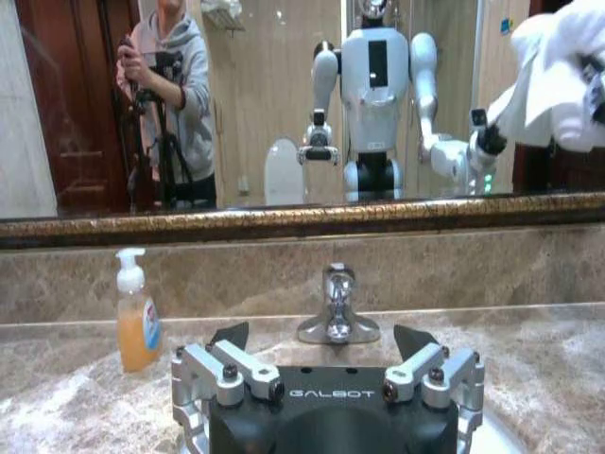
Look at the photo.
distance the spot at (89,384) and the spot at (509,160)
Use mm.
1992

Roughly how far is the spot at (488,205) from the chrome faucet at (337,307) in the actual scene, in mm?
311

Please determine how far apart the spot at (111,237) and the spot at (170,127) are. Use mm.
989

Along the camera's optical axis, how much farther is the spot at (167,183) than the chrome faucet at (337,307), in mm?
1013

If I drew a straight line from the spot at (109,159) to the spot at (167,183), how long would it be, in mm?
499

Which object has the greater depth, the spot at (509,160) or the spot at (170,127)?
spot at (509,160)

